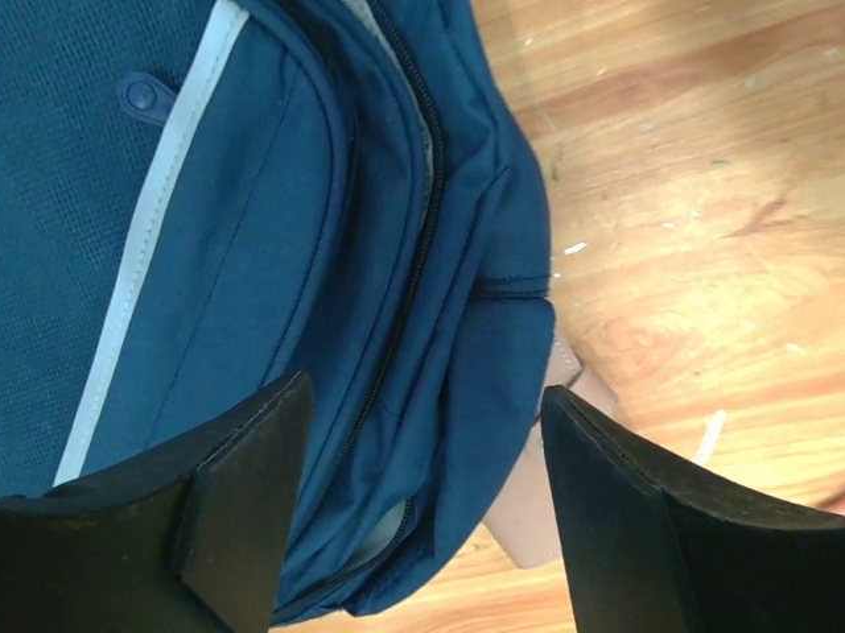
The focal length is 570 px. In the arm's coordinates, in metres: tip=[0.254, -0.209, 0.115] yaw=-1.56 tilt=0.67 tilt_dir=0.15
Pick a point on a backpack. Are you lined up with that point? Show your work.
Backpack: at (201, 194)
Spot straight below the gripper: (441, 347)
Offset right in the picture ≈ -0.073 m
Offset up in the picture ≈ 0.050 m
Picture right, in the arm's axes = (cos(yaw), sin(yaw)) = (cos(-1.56), sin(-1.56)) = (0.011, -1.000)
Picture up, in the arm's axes = (-sin(yaw), cos(yaw)) = (1.000, 0.011)
Move = offset right × picture right + offset up × picture up = -0.073 × (0.011, -1.000) + 0.050 × (1.000, 0.011) = (0.049, 0.074) m
Target = tip + move = (0.254, -0.209) + (0.049, 0.074) = (0.303, -0.135) m
Distance to move = √(0.049² + 0.074²) = 0.089 m
Lined up (within 0.02 m)? 0.089 ≥ 0.02, so no
